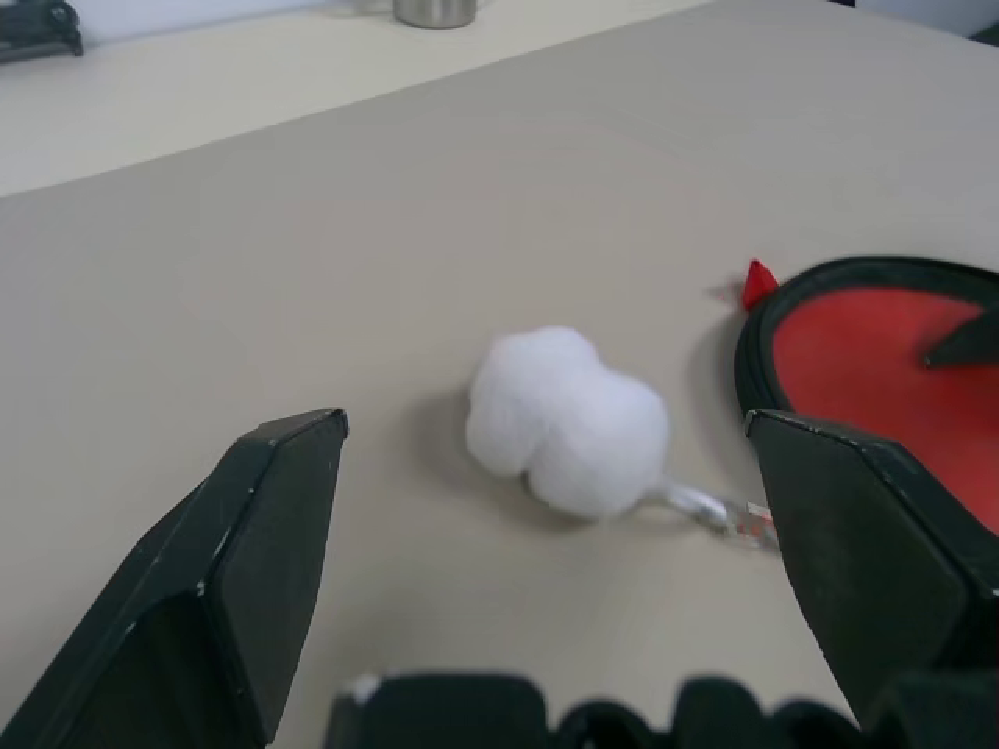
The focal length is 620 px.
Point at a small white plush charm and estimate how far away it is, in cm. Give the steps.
Location: (559, 420)
Edge pixels: (479, 372), (731, 510)
Size in the image = √((731 − 479)² + (510 − 372)²) = 287 px
Physical size ≈ 9.4 cm
Distance from the camera = focal length × physical size ÷ size in the image = 620 × 9.4 ÷ 287 = 20.3 cm
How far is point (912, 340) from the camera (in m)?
0.254
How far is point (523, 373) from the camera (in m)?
0.196
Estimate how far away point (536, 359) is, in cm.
19.8
